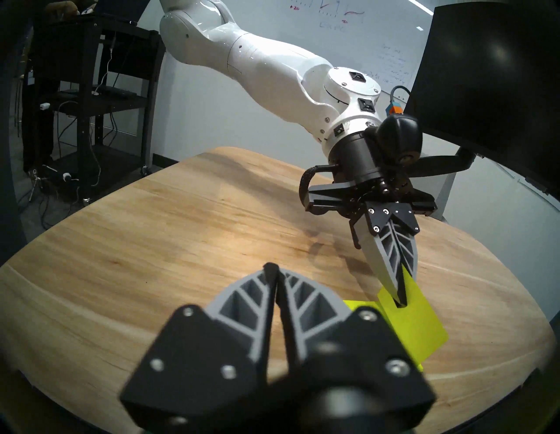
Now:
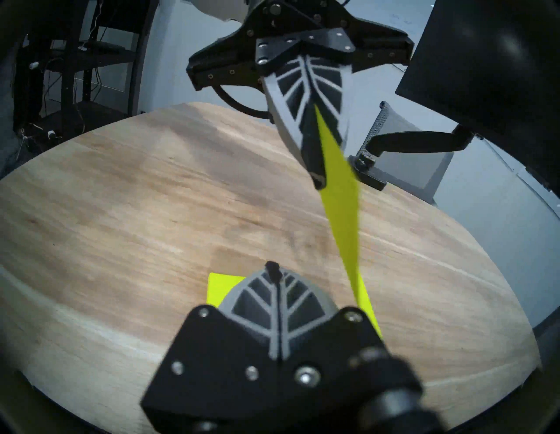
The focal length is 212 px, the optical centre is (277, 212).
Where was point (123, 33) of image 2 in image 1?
[133, 79]
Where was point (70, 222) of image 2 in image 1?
[156, 260]
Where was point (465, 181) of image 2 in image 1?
[470, 195]
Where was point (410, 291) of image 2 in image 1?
[442, 300]
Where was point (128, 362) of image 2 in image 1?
hidden
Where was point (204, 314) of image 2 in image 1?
on the gripper
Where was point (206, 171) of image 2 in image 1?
[253, 209]
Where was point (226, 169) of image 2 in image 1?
[268, 206]
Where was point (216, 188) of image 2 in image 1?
[265, 223]
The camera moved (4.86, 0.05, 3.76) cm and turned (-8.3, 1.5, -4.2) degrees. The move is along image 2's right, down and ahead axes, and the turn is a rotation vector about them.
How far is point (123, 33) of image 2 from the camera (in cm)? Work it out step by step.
In image 1: (133, 79)
Lens distortion: too large to triangulate
Depth ≈ 124.4 cm
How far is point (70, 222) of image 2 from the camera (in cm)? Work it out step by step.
In image 1: (156, 260)
Lens distortion: too large to triangulate
Depth ≈ 13.7 cm
